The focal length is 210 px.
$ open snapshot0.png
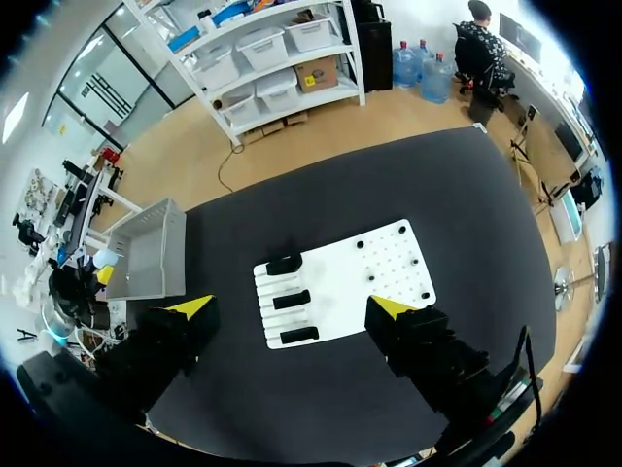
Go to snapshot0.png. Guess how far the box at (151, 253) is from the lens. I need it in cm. 49.0
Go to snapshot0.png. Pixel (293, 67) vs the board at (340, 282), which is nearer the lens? board at (340, 282)
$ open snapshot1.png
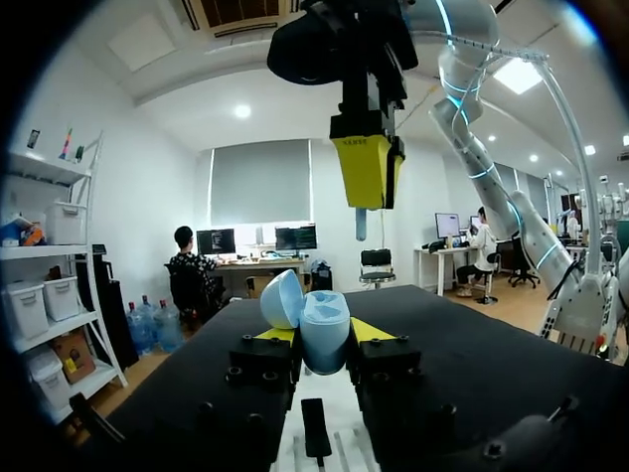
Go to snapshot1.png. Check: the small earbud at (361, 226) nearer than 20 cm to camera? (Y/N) Y.
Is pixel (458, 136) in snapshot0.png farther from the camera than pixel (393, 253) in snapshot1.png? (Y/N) N.
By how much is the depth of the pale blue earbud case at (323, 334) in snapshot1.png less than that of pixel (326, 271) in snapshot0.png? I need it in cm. 24.6
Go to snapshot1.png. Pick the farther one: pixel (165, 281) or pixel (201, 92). pixel (165, 281)
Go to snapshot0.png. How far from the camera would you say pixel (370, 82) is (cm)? 141.2
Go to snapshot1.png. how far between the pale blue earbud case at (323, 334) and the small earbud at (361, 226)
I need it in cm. 6.5
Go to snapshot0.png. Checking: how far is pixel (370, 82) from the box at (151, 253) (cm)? 196.6
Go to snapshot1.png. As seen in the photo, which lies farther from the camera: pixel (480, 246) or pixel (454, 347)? pixel (480, 246)
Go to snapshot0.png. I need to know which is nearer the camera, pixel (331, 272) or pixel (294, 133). pixel (331, 272)
